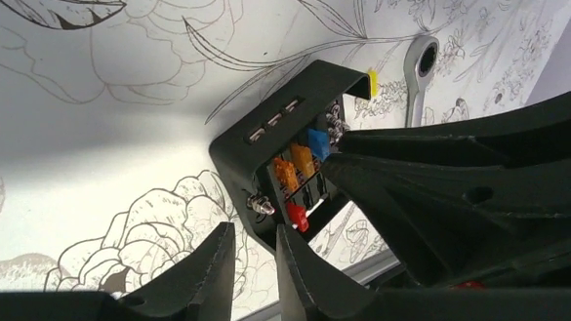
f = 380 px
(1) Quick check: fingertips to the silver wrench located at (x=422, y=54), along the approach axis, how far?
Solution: 16.8cm
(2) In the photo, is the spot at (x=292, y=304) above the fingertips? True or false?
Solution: false
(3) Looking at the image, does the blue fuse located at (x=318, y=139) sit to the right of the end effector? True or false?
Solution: true
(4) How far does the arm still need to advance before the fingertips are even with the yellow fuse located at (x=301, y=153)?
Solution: 5.3cm
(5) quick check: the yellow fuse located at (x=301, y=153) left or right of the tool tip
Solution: right
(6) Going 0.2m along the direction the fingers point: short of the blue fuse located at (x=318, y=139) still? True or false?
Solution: false
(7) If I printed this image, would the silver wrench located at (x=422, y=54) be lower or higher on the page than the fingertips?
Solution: higher
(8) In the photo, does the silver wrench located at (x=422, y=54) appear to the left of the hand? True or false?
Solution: false
